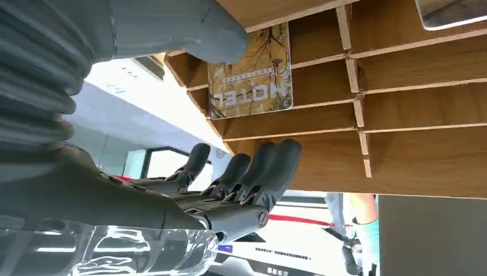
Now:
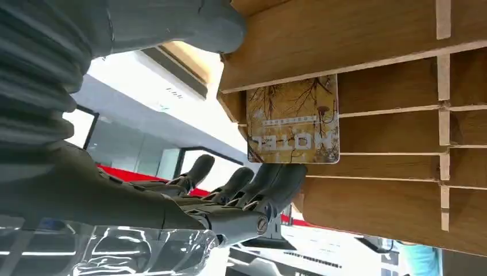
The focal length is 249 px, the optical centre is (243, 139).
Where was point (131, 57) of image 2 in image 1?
hidden
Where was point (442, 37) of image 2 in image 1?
out of view
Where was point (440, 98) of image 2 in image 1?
[344, 47]
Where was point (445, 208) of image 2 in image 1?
[365, 154]
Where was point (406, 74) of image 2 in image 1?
[322, 31]
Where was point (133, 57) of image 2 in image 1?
hidden
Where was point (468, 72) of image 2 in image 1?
[365, 26]
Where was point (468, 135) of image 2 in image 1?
[372, 82]
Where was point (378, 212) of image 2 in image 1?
[318, 170]
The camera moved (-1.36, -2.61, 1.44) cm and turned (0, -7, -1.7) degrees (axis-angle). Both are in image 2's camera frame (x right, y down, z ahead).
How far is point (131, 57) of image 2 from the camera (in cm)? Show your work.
Match in image 1: hidden, so can't triangulate
Depth by eye ≈ 22.3 cm
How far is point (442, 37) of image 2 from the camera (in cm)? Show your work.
Match in image 1: out of view, so can't triangulate
Depth by eye ≈ 8.2 cm
